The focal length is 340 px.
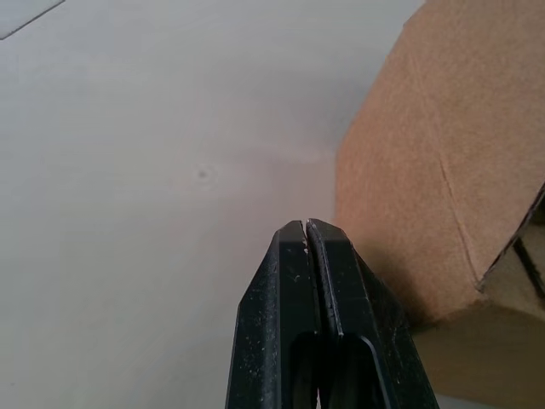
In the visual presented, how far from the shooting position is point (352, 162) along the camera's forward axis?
12.6cm

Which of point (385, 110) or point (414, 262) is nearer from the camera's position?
point (414, 262)

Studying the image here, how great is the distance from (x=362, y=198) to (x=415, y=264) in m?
0.037

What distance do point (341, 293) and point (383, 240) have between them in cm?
3.0

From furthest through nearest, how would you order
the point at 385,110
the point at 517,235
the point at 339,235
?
the point at 385,110 → the point at 339,235 → the point at 517,235

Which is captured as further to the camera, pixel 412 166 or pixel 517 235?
pixel 412 166

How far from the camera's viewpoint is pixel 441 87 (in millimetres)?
83

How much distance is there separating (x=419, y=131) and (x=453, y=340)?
0.050 metres

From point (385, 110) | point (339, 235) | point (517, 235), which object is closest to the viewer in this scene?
point (517, 235)

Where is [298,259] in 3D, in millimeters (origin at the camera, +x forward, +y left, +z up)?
(69, -5, -12)

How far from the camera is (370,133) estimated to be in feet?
0.384

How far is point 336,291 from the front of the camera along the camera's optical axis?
6.4 cm

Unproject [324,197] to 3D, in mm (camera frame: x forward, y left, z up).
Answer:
(132, -20, 2)

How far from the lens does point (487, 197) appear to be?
6.2 cm

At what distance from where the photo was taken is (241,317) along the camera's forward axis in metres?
0.060

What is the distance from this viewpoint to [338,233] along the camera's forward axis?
0.260 feet

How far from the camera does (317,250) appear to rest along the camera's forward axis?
0.074m

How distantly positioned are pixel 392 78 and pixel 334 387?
0.094 metres

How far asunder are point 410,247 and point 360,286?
0.061ft

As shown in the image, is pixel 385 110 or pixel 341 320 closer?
pixel 341 320

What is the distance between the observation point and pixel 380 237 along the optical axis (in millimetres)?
90

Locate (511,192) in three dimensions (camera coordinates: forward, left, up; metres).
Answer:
(0.058, -0.041, 0.002)
